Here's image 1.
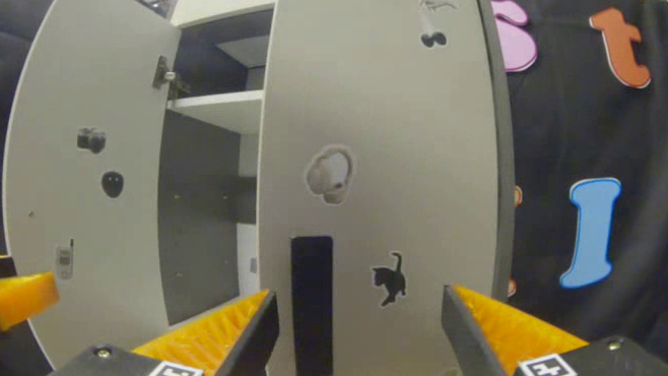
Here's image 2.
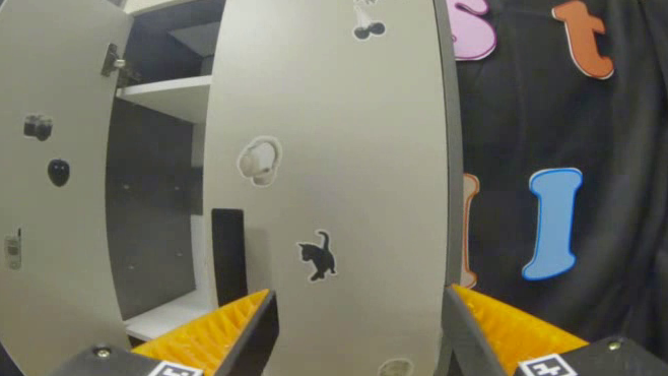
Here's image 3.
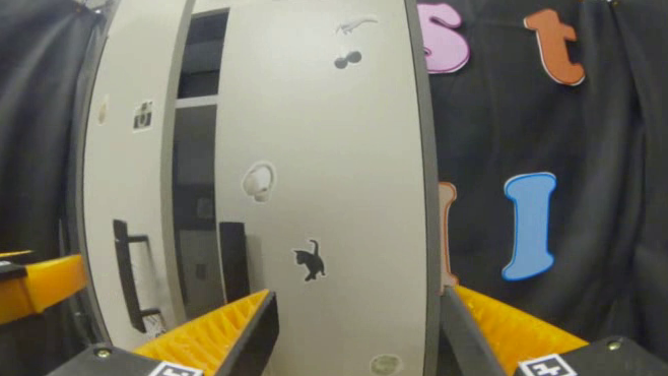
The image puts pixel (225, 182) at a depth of 38.7 cm.
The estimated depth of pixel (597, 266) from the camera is 63.1 cm.
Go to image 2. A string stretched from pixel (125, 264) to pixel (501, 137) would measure 77.0 cm.
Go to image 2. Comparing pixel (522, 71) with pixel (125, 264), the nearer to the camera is pixel (125, 264).
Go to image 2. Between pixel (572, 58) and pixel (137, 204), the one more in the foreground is pixel (137, 204).
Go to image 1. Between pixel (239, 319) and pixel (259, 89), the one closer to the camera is pixel (239, 319).
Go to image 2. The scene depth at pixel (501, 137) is 63.3 cm.
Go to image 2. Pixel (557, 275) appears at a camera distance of 63.7 cm.
